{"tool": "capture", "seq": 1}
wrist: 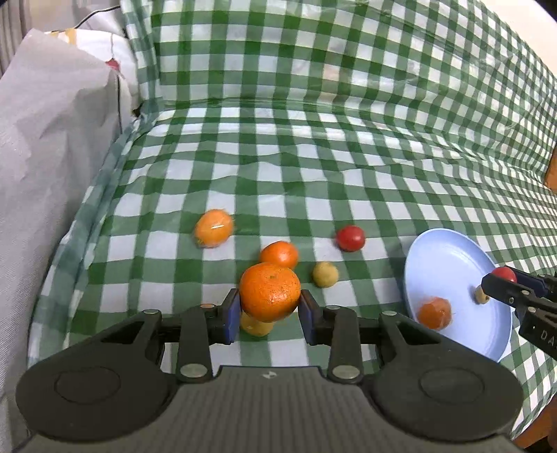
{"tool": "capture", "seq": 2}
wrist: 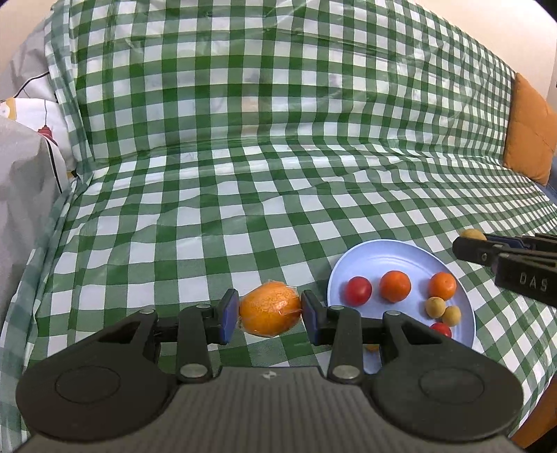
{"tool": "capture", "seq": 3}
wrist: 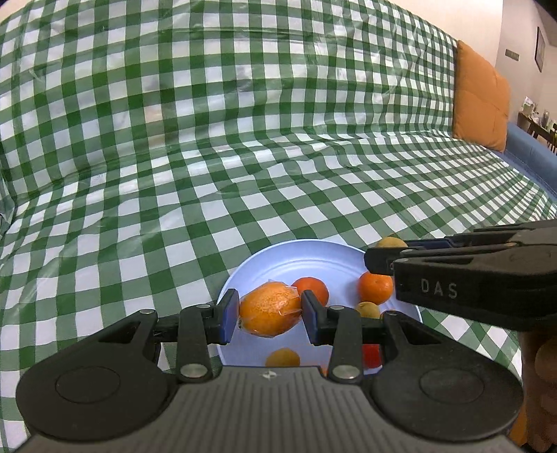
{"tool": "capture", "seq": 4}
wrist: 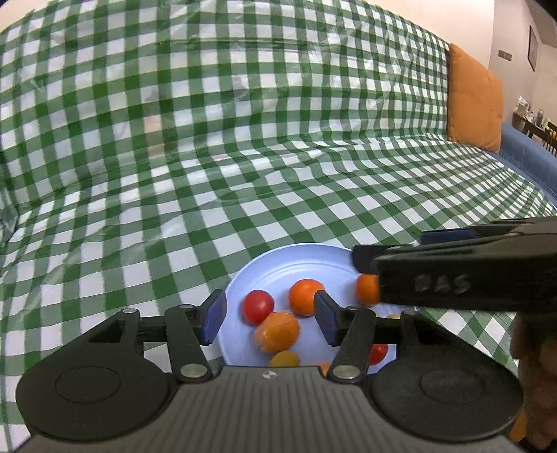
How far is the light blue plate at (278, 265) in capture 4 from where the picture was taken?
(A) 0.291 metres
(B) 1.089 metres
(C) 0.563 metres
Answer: A
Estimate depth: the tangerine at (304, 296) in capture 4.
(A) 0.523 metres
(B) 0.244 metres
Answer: B
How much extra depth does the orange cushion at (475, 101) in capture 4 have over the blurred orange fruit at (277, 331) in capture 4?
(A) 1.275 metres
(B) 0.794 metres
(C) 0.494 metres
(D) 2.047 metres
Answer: C
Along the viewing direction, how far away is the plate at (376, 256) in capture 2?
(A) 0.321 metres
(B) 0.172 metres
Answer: A
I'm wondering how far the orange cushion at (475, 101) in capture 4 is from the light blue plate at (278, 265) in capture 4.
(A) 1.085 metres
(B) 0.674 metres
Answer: A
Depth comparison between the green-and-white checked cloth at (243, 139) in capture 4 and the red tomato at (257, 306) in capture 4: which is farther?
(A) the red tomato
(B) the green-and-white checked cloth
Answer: B
